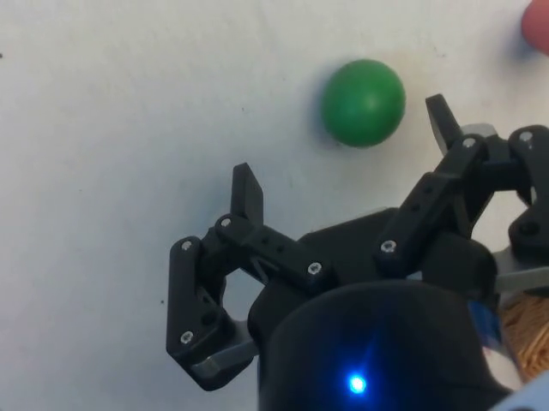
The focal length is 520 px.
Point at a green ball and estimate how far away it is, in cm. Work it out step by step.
Pixel: (364, 94)
Edge pixels: (363, 60), (363, 145)
Size in the image = 145 − 60 = 85 px
Actual size ≈ 4.2 cm
Distance from the camera = focal length × actual size / size in the image = 520 × 4.2 / 85 = 25.7 cm
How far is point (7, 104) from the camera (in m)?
0.295
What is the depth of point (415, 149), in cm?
31.0
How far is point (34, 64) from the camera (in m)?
0.283
